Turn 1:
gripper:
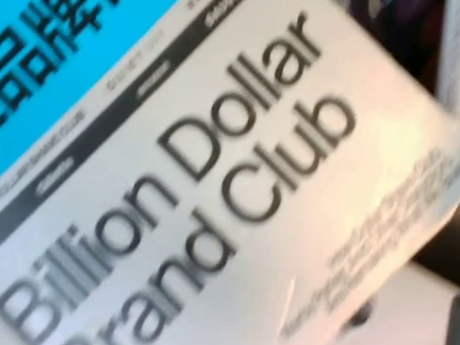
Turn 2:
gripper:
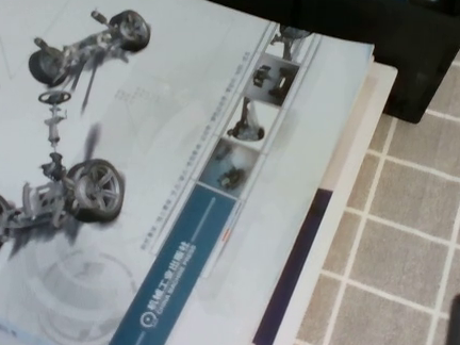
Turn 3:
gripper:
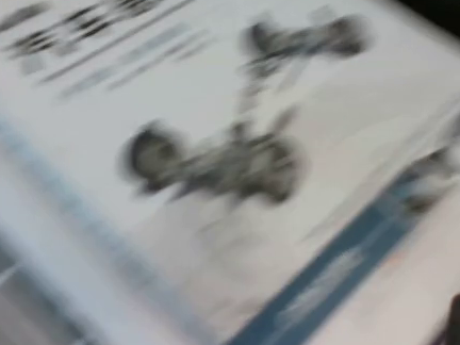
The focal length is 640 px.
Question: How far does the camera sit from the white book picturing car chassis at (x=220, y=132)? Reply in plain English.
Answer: 11.2 in from the camera.

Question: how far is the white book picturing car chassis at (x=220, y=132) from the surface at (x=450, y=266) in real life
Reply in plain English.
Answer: I'd say 4.4 in.

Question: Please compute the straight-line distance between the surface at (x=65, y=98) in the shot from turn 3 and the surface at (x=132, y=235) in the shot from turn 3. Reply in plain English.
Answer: It comes to 2.9 in.

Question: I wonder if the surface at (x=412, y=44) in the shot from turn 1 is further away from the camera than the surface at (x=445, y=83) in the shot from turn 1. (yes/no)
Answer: Yes.

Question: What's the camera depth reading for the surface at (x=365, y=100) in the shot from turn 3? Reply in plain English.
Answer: It's roughly 12.0 in from the lens.

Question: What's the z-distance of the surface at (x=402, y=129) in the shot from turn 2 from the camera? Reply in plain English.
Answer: About 15.1 in from the camera.

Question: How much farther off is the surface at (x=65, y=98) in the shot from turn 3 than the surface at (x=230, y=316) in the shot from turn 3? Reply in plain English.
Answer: 1.9 in.

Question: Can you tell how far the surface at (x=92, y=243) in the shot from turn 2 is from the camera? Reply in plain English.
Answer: Looks like 11.4 in.

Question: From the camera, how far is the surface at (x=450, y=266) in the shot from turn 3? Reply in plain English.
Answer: 10.3 in.

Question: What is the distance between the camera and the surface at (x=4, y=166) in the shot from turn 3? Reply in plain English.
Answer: Roughly 10.7 in from the viewpoint.

